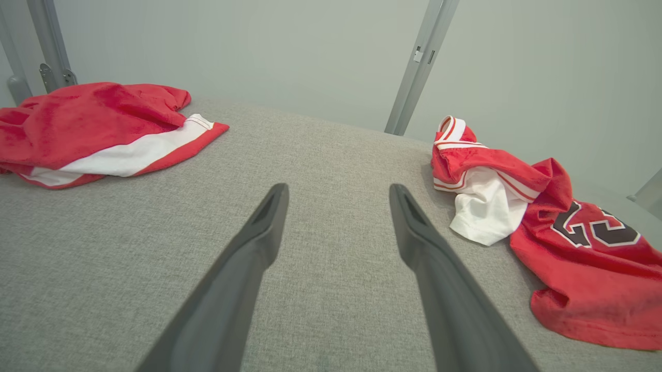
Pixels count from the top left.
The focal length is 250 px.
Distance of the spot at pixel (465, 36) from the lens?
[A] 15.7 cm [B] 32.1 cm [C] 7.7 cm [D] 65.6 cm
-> [D] 65.6 cm
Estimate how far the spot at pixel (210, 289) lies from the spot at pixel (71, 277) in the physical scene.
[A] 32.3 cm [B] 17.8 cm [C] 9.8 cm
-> [B] 17.8 cm
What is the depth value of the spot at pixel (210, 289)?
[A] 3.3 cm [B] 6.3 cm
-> [B] 6.3 cm
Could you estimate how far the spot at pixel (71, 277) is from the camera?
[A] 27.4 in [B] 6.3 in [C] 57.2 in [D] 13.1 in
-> [B] 6.3 in
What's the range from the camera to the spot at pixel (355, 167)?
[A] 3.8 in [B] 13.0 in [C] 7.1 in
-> [B] 13.0 in
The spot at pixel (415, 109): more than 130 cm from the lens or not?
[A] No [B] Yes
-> [A] No
